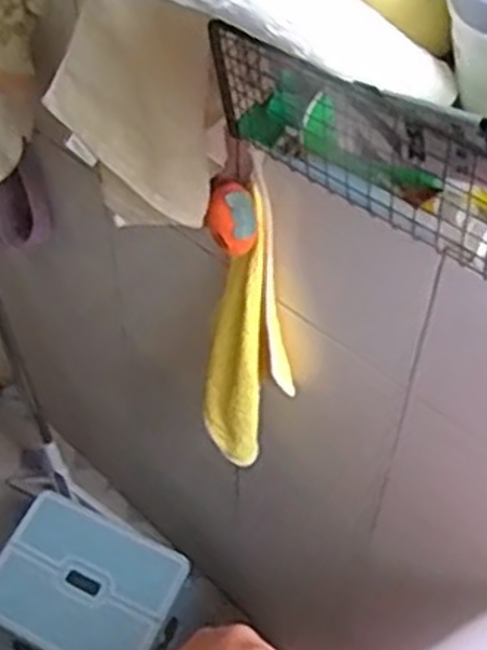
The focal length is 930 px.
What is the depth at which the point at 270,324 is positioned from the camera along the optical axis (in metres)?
0.89

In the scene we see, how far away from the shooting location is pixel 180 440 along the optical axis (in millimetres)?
1601

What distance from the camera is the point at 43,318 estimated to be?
4.900ft

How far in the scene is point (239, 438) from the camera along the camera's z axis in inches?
40.62

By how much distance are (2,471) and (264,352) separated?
0.90m

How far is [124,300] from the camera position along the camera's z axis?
1481mm

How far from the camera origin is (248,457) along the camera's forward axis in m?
1.06

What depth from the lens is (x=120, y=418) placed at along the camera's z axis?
1609 mm

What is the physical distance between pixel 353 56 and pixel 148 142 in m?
0.30

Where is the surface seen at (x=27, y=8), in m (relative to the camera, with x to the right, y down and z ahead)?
(-0.208, -0.306, 0.855)

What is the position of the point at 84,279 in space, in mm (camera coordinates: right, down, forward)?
(-253, -72, 1452)

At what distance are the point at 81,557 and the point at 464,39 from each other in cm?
112.3

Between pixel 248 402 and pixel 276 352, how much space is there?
0.08 meters

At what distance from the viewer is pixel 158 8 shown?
2.099 feet

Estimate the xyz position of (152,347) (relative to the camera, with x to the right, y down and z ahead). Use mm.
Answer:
(-152, 36, 1530)

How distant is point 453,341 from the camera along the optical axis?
74.5cm
